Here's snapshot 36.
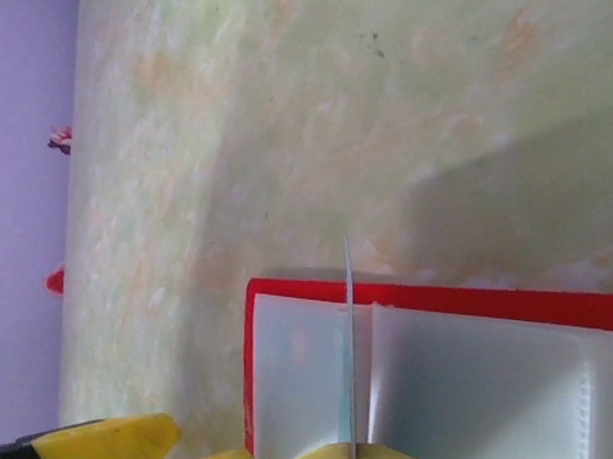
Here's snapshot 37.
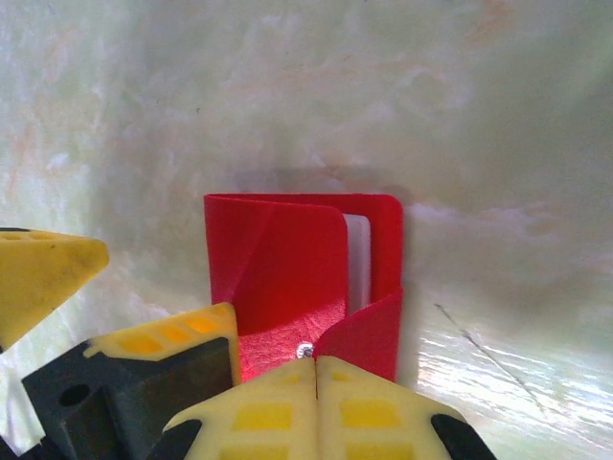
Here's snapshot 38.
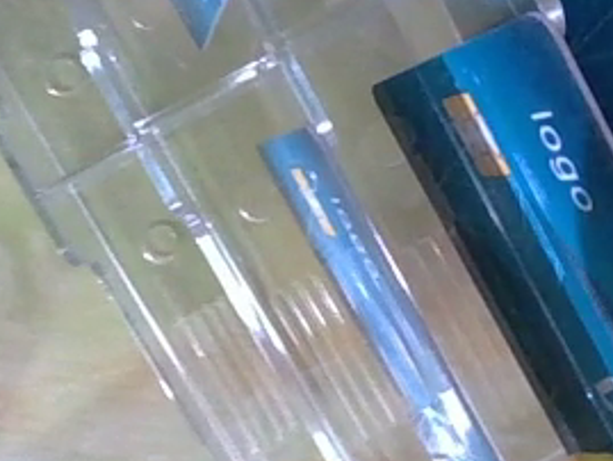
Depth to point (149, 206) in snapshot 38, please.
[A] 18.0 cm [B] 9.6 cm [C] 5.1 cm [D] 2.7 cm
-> [A] 18.0 cm
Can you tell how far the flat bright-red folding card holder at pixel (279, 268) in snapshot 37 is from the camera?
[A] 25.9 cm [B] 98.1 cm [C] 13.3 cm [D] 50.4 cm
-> [C] 13.3 cm
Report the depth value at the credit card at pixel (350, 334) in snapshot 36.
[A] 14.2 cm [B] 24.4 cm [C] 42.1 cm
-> [A] 14.2 cm
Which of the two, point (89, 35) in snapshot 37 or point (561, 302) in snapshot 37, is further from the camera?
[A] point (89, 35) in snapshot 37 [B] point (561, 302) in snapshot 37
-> [A] point (89, 35) in snapshot 37
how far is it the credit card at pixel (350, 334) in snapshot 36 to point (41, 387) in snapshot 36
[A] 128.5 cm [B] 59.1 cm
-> [B] 59.1 cm
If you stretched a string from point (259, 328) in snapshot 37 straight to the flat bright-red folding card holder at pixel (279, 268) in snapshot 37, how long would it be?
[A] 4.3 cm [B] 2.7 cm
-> [B] 2.7 cm
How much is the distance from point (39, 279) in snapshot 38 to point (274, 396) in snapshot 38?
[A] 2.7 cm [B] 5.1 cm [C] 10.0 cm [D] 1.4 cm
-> [B] 5.1 cm
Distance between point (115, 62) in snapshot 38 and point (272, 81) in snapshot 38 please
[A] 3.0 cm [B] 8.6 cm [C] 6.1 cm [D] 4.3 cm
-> [A] 3.0 cm
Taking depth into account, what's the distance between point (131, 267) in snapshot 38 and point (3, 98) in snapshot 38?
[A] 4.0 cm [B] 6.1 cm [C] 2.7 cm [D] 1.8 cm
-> [A] 4.0 cm
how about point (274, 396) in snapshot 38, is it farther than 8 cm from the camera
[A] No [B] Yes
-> [B] Yes
